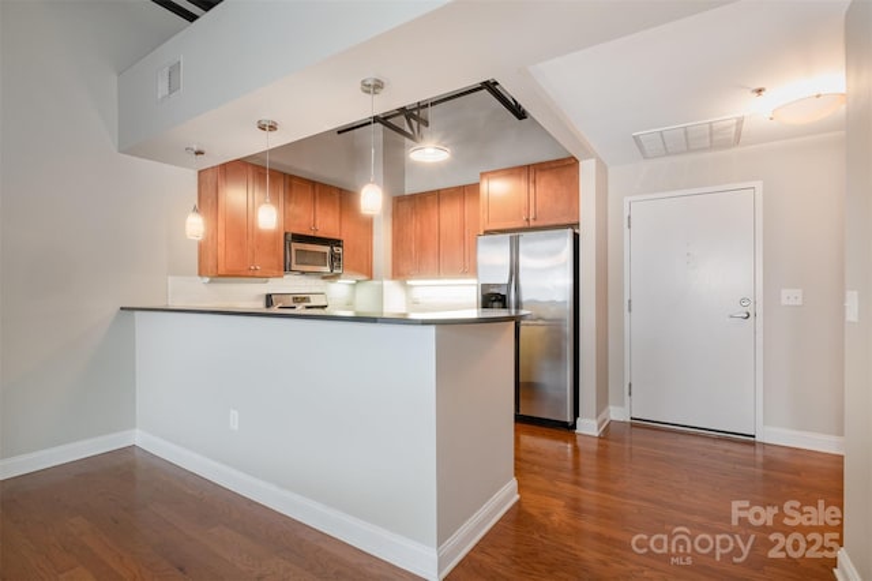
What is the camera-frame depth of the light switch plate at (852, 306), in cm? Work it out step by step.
Opposite edges: (851, 290), (851, 322)
Actual size across the view ≈ 12.6 cm
Size in pixels = 322 − 290 = 32 px
Focal length ≈ 420 px
Distance = focal length × actual size / size in pixels = 420 × 12.6 / 32 = 165.4 cm
